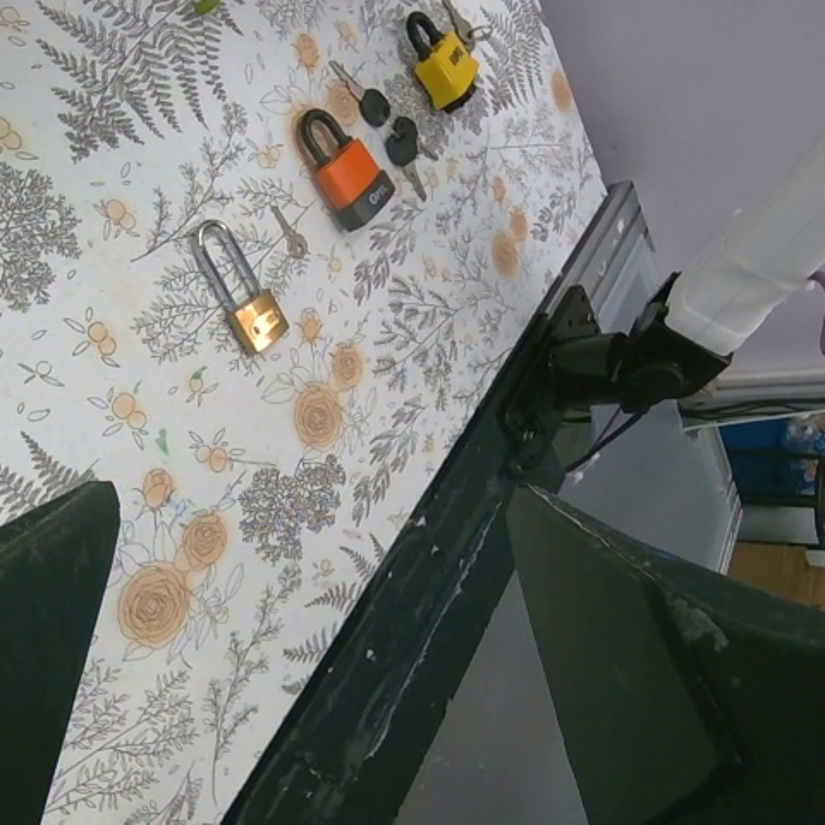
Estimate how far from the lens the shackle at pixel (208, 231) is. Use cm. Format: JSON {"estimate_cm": 36.1}
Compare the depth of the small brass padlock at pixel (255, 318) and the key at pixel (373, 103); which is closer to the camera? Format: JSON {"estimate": "small brass padlock"}
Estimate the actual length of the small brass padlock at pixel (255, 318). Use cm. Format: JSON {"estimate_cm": 7.4}
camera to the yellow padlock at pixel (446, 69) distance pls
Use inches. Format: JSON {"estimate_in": 18.7}
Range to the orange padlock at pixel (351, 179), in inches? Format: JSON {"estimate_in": 16.2}
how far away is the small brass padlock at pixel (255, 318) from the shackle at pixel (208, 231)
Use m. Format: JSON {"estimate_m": 0.053}
